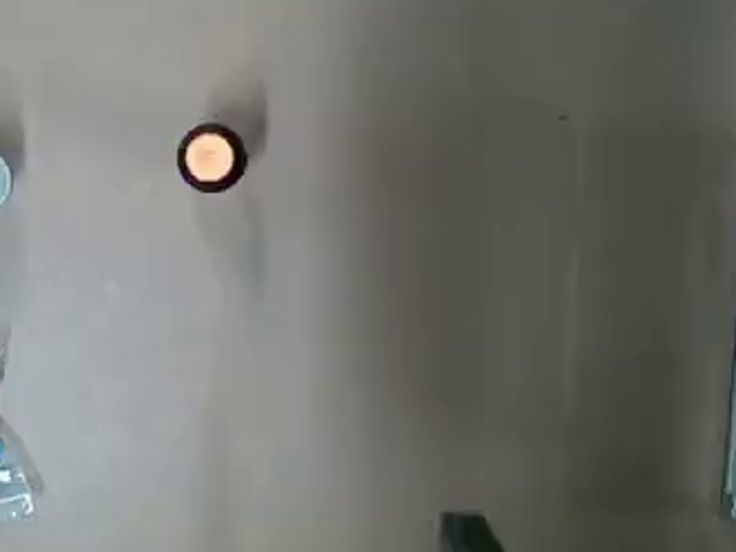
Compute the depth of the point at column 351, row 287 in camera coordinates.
63.2 centimeters
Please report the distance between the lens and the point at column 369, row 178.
62.5 centimeters
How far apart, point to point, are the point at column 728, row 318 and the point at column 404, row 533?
28.6 centimeters
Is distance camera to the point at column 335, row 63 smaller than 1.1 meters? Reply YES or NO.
YES
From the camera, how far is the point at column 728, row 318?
67.7 centimeters
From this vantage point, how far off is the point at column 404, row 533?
65.7 centimeters
